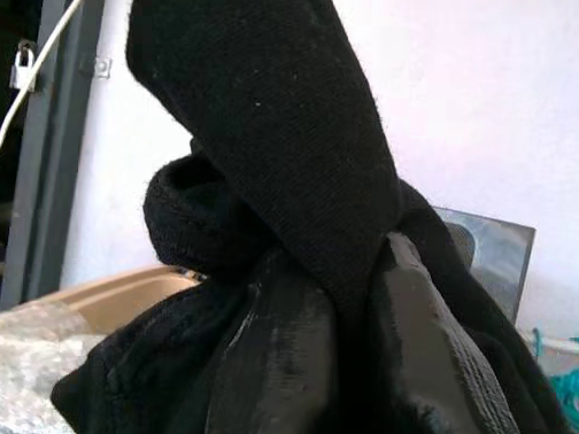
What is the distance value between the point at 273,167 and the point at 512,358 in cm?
6.2

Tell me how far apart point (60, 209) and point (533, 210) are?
78.5 cm

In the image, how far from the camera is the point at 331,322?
0.209 feet

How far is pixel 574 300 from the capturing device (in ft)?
2.108

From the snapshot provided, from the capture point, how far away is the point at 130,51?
0.072m

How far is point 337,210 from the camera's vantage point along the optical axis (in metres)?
0.070

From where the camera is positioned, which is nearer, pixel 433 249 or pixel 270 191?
pixel 270 191

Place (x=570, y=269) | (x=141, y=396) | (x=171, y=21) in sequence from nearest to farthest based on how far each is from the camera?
(x=171, y=21)
(x=141, y=396)
(x=570, y=269)

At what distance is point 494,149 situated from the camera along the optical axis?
0.658 m

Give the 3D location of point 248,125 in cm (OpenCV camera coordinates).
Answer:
(-0.6, -1.3, 6.8)

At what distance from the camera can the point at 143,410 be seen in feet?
0.299

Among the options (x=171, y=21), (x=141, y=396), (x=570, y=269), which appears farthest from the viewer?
(x=570, y=269)

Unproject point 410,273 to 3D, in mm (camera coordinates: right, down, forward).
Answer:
(18, 9, 70)

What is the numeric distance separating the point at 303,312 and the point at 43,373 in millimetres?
310

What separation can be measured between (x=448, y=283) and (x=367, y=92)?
0.146ft

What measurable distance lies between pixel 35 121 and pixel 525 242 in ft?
2.543

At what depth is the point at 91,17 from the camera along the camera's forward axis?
2.634 feet

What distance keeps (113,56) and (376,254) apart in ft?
2.832

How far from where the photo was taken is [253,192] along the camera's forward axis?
70 millimetres

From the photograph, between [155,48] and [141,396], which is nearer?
[155,48]

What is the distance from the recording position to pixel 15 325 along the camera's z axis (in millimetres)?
375

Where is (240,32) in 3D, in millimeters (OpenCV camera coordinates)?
(-7, -26, 67)

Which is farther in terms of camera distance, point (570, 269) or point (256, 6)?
point (570, 269)
